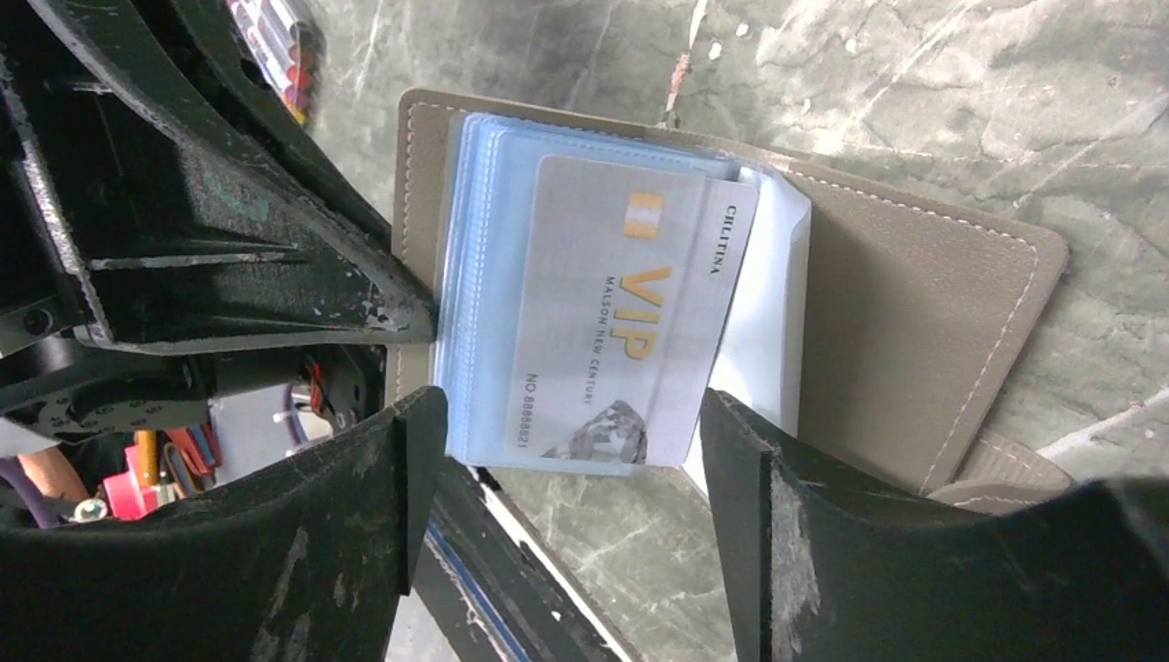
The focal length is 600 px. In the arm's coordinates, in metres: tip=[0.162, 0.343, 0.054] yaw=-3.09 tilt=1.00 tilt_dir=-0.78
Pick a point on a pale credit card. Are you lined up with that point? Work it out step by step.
Pale credit card: at (638, 228)
Spot straight below the gripper: (610, 391)
Error right in the image ≈ 0.012 m
Error up in the image ≈ 0.043 m
Image right, in the arm's axes = (cos(yaw), sin(yaw)) = (cos(-3.09), sin(-3.09)) = (-0.999, -0.052)
Image up, in the arm's axes = (-sin(yaw), cos(yaw)) = (0.052, -0.999)
Move = error right × image right + error up × image up = 0.012 × (-0.999, -0.052) + 0.043 × (0.052, -0.999) = (-0.010, -0.044) m
Goal = tip + move = (0.162, 0.343) + (-0.010, -0.044) = (0.152, 0.299) m
Length of the move = √((-0.010)² + (-0.044)²) = 0.045 m
Lined up (within 0.02 m)? 0.045 ≥ 0.02, so no
